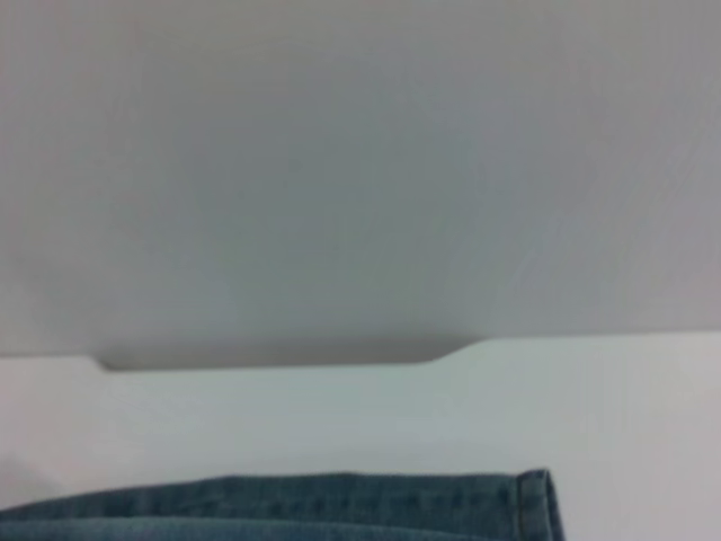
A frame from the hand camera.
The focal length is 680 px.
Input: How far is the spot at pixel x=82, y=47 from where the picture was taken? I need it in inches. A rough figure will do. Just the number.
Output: 16
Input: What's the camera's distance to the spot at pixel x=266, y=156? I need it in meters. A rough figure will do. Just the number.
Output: 0.45
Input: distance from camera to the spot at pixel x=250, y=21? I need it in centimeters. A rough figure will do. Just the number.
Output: 38
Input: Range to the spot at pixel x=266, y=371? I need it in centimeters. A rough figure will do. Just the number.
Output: 56
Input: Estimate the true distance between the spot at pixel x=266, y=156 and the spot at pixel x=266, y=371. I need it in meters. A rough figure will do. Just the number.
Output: 0.20
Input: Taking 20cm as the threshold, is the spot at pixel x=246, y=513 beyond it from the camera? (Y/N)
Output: Y.
